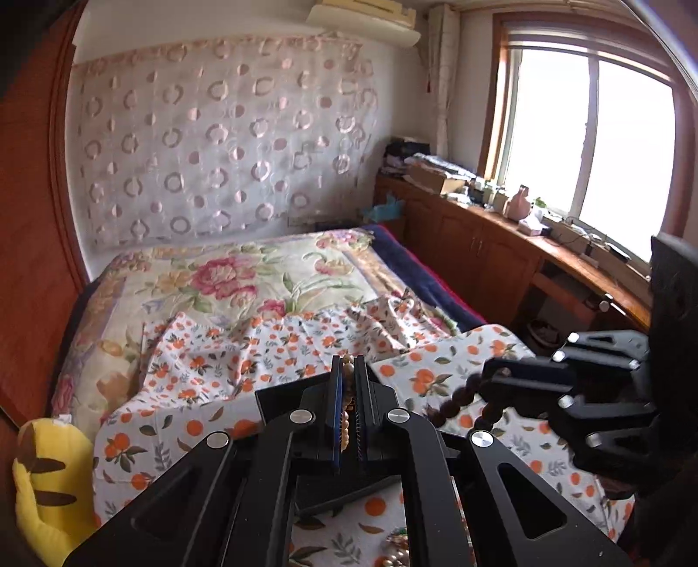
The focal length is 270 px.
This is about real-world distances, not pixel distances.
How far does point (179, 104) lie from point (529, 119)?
2.394 metres

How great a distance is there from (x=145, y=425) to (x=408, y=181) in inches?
80.76

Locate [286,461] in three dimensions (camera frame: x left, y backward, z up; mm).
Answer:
(16, -60, -44)

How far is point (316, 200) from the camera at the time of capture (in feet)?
6.606

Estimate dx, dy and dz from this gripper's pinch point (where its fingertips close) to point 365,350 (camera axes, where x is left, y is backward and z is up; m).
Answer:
(-0.044, -0.575, -0.106)

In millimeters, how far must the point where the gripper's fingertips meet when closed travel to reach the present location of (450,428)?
234

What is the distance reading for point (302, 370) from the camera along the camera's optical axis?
0.663 meters

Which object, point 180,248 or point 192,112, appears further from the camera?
point 192,112

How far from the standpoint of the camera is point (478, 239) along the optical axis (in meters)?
1.389

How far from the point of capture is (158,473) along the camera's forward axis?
0.603 ft

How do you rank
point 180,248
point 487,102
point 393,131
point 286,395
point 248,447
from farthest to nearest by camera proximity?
point 393,131, point 487,102, point 180,248, point 286,395, point 248,447

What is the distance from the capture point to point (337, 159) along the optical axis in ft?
6.178

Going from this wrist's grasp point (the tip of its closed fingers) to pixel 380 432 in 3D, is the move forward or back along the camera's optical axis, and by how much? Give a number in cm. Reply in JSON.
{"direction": "back", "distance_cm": 5.6}

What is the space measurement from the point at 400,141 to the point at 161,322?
80.61 inches

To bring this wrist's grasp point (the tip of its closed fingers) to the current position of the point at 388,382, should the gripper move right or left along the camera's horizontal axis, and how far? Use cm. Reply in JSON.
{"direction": "right", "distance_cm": 5.1}

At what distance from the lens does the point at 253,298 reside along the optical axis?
2.951 ft

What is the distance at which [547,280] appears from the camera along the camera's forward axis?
1046 mm

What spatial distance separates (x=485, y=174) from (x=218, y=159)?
1.905 m

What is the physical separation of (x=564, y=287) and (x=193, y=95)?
7.934ft

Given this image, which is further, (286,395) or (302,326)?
(302,326)

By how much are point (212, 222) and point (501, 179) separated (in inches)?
86.06

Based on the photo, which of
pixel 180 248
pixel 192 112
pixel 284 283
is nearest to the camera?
pixel 284 283

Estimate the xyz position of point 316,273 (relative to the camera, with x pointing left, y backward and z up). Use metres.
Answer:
(0.129, -1.066, 0.093)

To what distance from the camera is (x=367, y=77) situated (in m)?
1.562

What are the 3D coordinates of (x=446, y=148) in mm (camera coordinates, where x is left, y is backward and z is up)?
(-787, -1813, 1192)

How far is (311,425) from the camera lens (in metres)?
0.078

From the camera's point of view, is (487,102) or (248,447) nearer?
(248,447)
